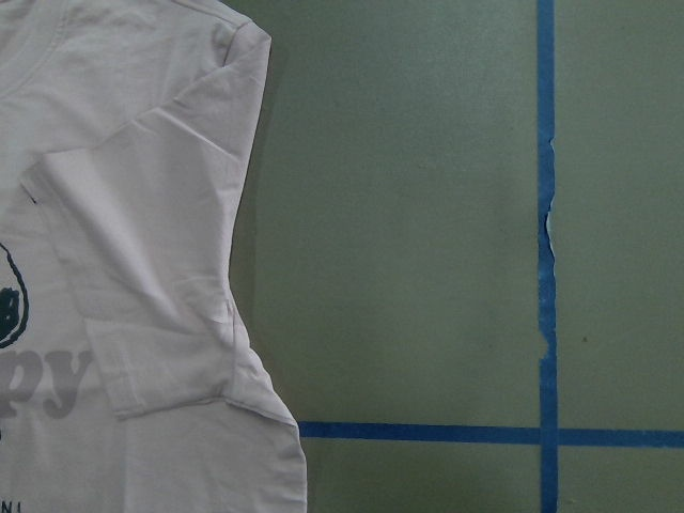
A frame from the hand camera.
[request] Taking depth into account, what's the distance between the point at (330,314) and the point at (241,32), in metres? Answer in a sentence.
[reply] As the crow flies, the point at (330,314) to the point at (241,32) is 0.191 metres.
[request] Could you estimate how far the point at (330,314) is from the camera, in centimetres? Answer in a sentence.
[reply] Seen from the camera, the point at (330,314) lies at a depth of 30.8 centimetres.
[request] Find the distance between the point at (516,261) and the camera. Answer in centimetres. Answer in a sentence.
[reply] Measured from the camera, the point at (516,261) is 29.8 centimetres away.
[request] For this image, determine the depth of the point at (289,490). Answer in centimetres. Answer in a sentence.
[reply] Measured from the camera, the point at (289,490) is 30.3 centimetres away.
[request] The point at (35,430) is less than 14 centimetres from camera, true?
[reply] no
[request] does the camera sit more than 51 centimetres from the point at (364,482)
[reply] no
